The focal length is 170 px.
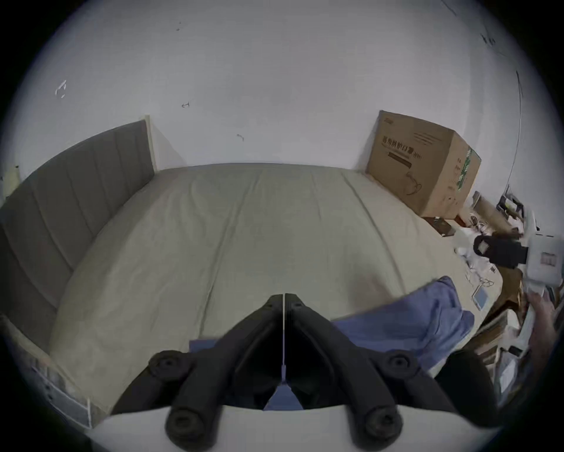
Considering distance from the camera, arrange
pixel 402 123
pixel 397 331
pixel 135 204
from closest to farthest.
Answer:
1. pixel 397 331
2. pixel 135 204
3. pixel 402 123

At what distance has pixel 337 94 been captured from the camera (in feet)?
2.619

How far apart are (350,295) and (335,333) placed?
1.068 ft

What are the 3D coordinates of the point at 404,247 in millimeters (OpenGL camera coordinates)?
(432, -74, -488)

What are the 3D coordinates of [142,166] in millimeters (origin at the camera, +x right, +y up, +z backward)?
(-791, 337, -685)

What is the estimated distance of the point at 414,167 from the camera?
709mm

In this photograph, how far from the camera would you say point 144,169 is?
716mm

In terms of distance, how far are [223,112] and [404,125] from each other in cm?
108.7

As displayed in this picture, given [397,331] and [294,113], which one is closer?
[397,331]

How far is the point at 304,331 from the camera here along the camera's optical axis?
71 mm

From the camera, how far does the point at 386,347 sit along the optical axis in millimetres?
237

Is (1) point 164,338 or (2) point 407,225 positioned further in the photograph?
(2) point 407,225

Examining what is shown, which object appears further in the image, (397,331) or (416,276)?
(416,276)

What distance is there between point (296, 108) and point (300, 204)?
2.174 ft

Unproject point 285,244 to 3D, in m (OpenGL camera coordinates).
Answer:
(0.010, -0.049, -0.459)

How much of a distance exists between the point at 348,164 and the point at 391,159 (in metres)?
0.331

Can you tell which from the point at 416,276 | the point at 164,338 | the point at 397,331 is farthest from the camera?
the point at 416,276

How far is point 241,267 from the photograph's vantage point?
383 mm

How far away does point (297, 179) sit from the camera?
835 mm

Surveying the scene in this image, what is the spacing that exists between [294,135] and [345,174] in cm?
41.2

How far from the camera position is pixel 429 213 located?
698 millimetres

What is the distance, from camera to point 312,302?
0.327 m

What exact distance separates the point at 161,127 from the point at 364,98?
4.385ft
